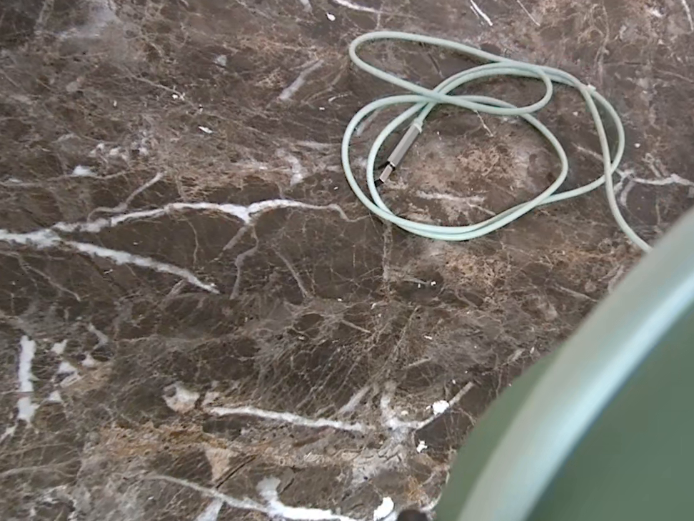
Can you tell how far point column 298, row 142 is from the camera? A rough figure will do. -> About 32 centimetres.
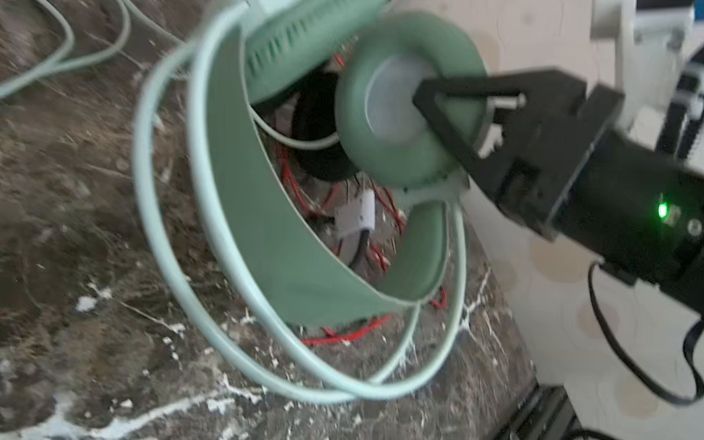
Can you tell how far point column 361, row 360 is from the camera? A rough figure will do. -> About 42 centimetres.
